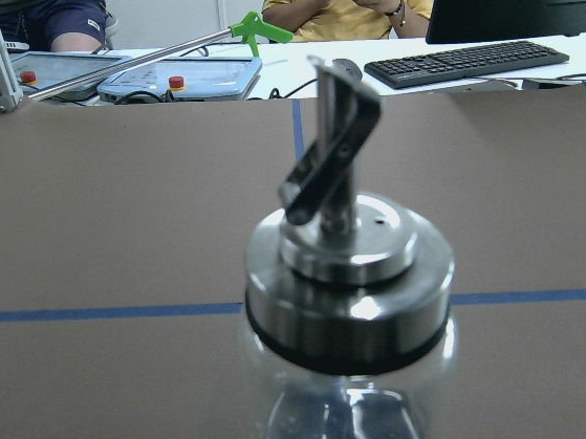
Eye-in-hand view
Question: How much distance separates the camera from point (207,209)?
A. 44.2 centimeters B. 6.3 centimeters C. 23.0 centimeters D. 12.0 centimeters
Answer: A

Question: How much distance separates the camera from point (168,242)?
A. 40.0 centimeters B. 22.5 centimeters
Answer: A

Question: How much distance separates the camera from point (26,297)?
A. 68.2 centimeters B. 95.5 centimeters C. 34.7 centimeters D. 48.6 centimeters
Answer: C

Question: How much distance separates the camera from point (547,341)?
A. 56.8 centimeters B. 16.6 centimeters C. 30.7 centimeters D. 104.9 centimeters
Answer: C

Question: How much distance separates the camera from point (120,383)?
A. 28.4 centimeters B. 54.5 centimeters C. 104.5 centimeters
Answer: A

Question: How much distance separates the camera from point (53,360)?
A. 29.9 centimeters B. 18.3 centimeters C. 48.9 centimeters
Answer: A

